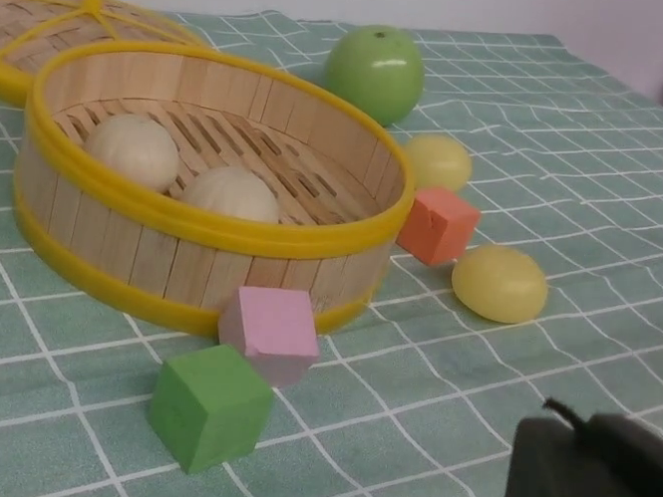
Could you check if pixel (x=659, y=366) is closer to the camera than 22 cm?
no
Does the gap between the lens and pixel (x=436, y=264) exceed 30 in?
no
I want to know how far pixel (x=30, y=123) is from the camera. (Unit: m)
0.441 m
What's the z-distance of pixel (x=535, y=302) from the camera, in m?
0.529 m
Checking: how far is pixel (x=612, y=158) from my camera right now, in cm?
85.8 cm
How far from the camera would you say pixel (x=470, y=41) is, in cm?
106.0 cm
